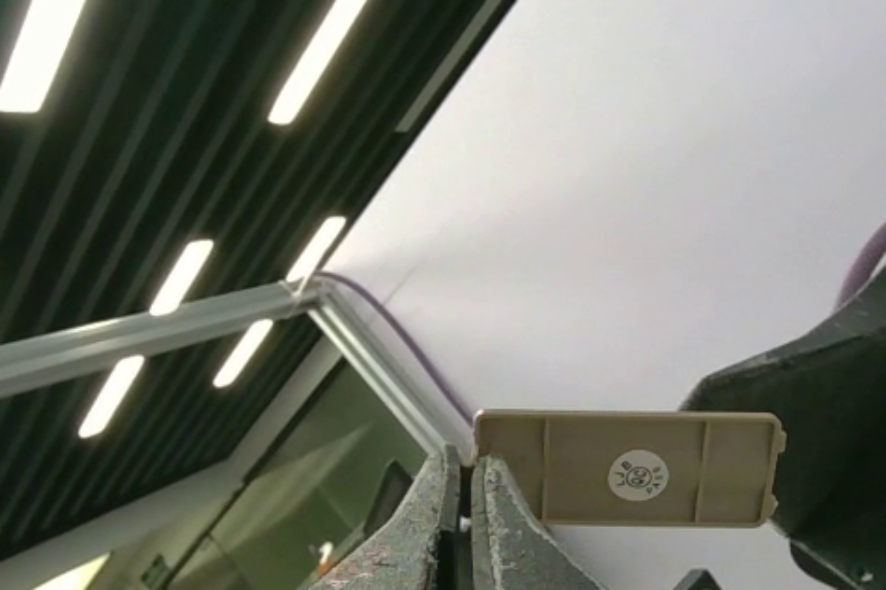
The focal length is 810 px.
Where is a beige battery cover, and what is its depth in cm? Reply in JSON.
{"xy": [642, 469], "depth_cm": 15.2}
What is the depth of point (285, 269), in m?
3.498
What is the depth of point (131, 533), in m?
4.185
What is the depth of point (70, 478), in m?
3.692
